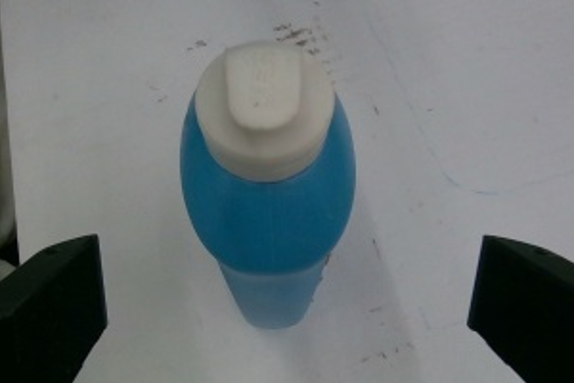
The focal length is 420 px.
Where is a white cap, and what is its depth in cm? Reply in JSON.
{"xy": [264, 94], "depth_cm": 8.5}
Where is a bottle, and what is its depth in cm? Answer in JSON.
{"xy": [266, 140], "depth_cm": 8.7}
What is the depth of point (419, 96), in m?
0.311
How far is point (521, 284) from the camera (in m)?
0.083
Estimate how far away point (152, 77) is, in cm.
33.1
